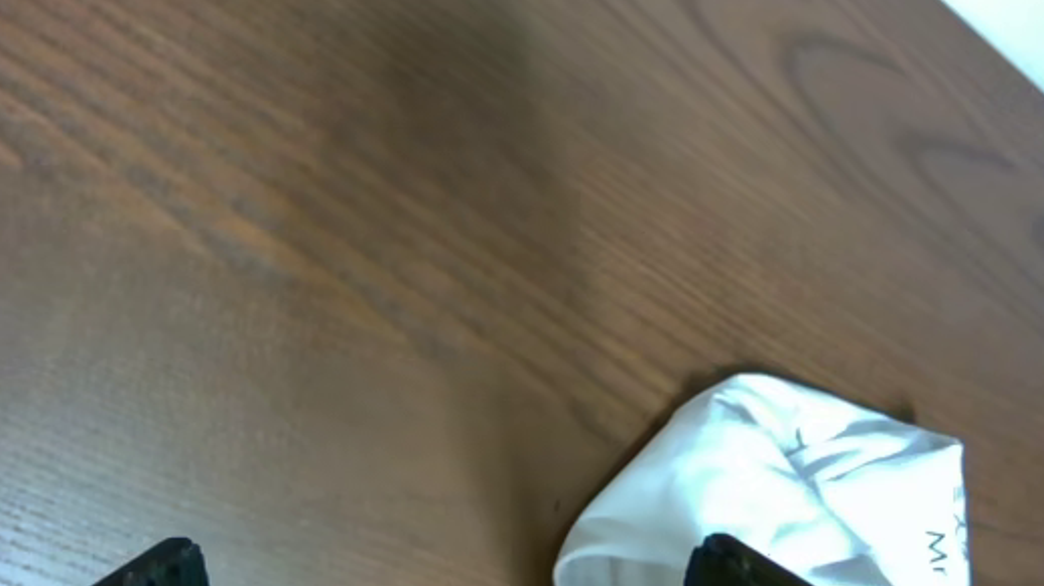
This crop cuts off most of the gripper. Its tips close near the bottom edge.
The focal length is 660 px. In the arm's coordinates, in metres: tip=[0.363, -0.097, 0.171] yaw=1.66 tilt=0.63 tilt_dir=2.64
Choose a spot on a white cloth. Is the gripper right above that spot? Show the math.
White cloth: at (778, 468)
Where the gripper would land: (277, 445)
Error right in the picture ≈ 0.213 m
Error up in the picture ≈ -0.011 m
Picture right, in the arm's axes = (cos(yaw), sin(yaw)) = (cos(1.66), sin(1.66)) = (-0.089, 0.996)
Picture up, in the arm's axes = (-sin(yaw), cos(yaw)) = (-0.996, -0.089)
Move = error right · picture right + error up · picture up = 0.213 · (-0.089, 0.996) + (-0.011) · (-0.996, -0.089) = (-0.008, 0.213) m
Target = tip + move = (0.363, -0.097) + (-0.008, 0.213) = (0.355, 0.116) m
Distance to move = √((-0.008)² + 0.213²) = 0.213 m
Lined up (within 0.02 m)? 0.213 ≥ 0.02, so no
